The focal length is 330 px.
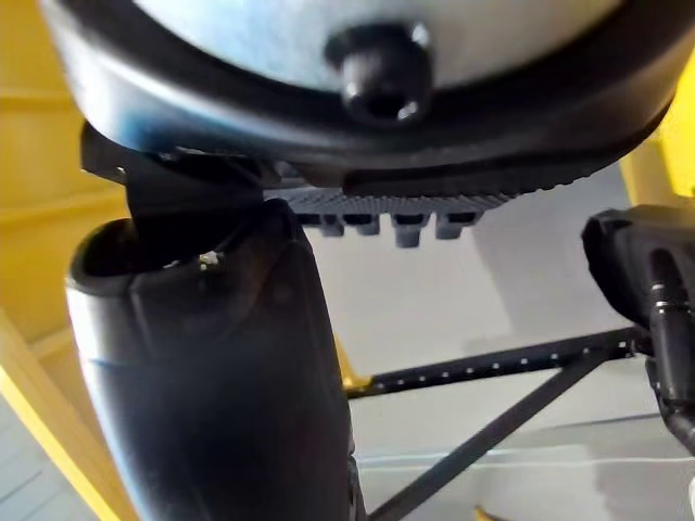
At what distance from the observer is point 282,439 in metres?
0.067

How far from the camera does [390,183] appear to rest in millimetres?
68

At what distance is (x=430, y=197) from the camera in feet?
0.245

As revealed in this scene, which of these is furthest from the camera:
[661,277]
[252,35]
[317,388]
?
[661,277]

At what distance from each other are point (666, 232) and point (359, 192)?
197 mm

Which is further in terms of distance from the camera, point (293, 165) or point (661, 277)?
point (661, 277)

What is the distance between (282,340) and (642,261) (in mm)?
215

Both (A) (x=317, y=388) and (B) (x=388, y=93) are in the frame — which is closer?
(B) (x=388, y=93)

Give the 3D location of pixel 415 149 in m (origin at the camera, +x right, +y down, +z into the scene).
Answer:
(0.010, -0.020, 0.056)

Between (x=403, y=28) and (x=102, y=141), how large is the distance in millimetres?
56

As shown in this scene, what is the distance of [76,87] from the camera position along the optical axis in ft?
0.180

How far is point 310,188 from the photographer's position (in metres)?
0.077

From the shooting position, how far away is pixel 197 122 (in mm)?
54

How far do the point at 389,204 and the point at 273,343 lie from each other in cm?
4.6

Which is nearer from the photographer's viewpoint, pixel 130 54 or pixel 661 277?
pixel 130 54

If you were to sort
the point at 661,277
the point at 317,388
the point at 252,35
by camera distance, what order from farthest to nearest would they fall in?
the point at 661,277
the point at 317,388
the point at 252,35

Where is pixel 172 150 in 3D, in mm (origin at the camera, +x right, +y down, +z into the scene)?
(-33, -21, 60)

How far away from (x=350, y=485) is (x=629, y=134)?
104 millimetres

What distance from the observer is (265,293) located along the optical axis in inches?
2.51

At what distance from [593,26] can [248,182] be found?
63 mm

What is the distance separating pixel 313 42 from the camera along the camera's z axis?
4.6cm

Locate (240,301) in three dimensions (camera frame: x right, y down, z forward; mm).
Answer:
(-21, 6, 59)

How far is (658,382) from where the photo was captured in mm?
219
